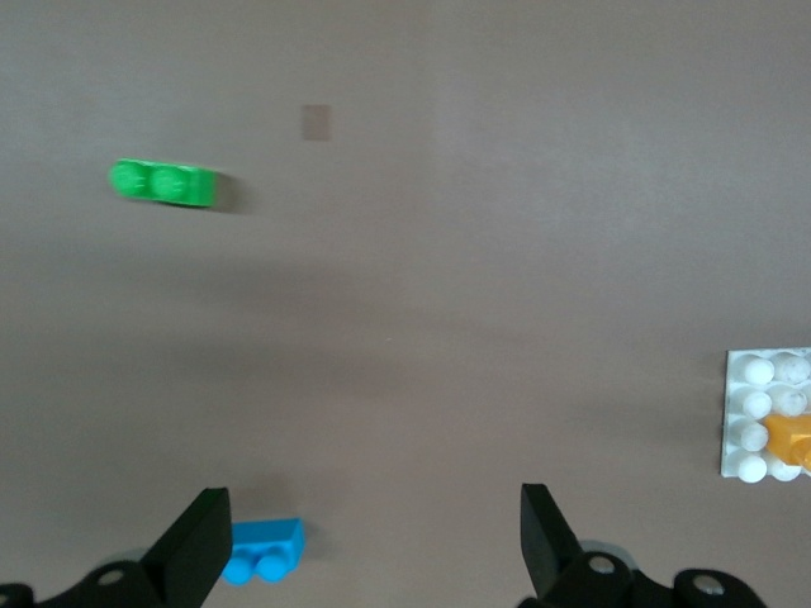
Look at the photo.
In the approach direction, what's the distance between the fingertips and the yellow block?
Approx. 257 millimeters
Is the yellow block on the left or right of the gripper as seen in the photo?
Right
